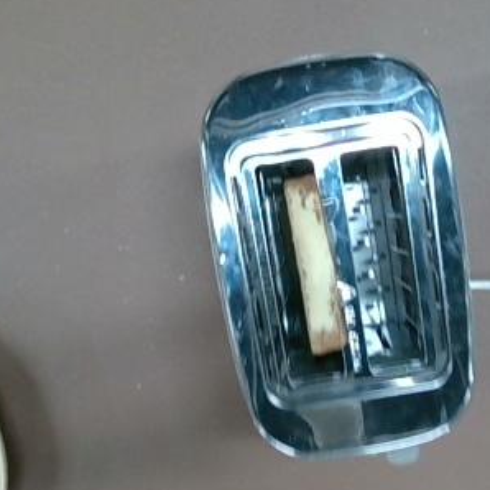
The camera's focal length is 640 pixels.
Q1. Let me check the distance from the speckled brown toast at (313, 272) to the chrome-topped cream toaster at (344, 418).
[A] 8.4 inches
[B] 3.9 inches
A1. [B]

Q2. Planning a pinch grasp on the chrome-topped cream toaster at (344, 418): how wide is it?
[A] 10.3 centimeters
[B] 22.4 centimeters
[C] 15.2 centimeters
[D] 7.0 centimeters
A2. [C]

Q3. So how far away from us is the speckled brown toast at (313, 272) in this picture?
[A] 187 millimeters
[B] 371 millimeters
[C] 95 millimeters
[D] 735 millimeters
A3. [B]

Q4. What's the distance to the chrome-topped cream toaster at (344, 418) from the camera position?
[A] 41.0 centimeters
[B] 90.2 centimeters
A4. [A]

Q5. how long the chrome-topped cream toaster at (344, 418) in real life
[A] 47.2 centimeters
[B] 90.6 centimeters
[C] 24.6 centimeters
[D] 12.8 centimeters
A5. [C]

